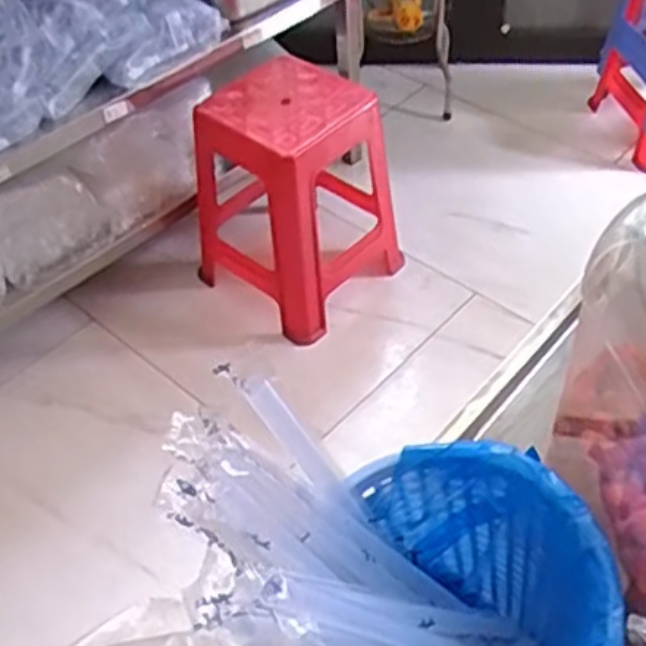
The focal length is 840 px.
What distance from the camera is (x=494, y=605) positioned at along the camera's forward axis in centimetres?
53.1

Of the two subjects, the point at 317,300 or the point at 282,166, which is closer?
the point at 282,166

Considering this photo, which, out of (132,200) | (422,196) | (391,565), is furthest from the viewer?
(422,196)

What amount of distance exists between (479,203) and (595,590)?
1618mm

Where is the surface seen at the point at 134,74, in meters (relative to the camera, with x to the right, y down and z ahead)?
(-0.334, -0.441, 1.480)

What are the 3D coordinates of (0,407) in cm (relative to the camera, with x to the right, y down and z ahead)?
(-60.8, 15.9, 159.3)

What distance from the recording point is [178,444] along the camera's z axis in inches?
14.24

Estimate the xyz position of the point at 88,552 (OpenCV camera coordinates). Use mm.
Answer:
(-409, 401, 1478)

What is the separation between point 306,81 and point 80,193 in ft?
1.586

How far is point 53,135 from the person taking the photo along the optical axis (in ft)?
4.761

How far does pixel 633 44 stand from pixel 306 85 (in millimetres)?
928

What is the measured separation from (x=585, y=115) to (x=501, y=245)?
19.11 inches

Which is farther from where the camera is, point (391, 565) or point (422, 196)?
point (422, 196)

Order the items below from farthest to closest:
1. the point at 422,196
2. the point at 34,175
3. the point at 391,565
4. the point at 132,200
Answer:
the point at 422,196
the point at 132,200
the point at 34,175
the point at 391,565

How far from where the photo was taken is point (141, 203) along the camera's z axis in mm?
1659

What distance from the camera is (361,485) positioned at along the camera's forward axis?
454mm

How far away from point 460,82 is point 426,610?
1915 mm

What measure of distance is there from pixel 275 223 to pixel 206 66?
13.09 inches

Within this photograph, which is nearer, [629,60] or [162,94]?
[162,94]

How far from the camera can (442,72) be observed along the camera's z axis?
2.168m

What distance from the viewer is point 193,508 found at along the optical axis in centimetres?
34.3

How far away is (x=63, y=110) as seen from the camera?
4.801ft

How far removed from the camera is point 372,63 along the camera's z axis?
2130mm
